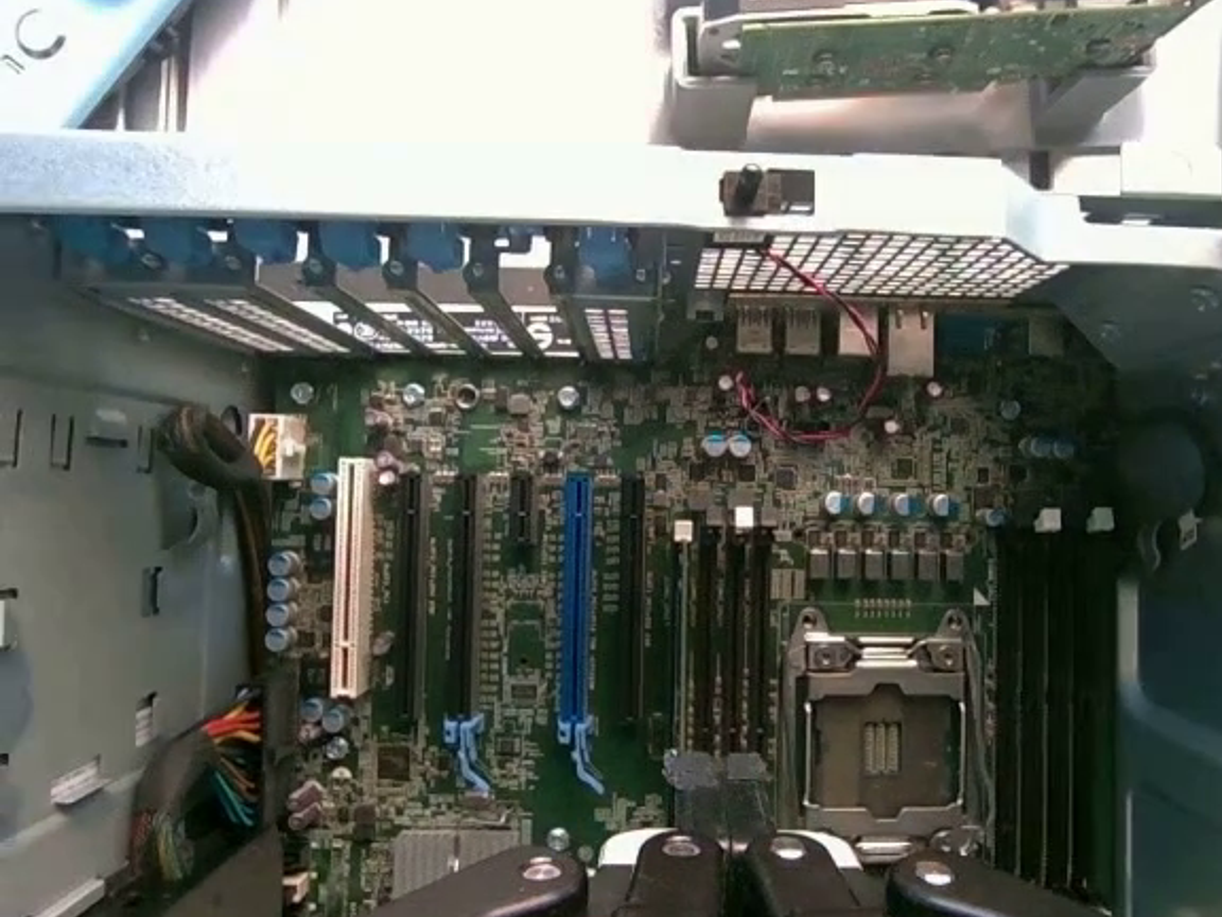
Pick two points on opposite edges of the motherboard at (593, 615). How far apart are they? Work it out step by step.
Actual span ≈ 27.3 cm
Opposite edges: (272, 650), (995, 573)
Span in pixels = √((995 - 272)² + (650 - 573)²) = 727 px
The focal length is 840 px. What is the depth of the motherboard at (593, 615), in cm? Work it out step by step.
Depth = focal length × actual span / span in pixels = 840 × 27.3 / 727 = 31.5 cm
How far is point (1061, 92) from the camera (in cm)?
32.4
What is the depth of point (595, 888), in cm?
9.1
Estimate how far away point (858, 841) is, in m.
0.311
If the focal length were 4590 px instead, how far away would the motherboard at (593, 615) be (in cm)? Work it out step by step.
Depth = focal length × actual span / span in pixels = 4590 × 27.3 / 727 = 172.4 cm
